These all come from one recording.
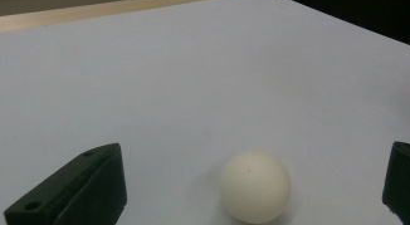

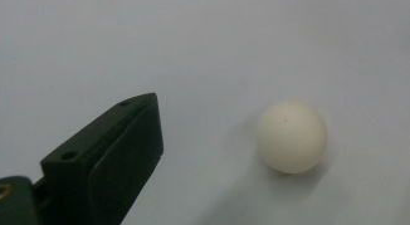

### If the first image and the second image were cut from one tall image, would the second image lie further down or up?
down

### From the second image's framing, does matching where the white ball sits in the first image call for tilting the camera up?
yes

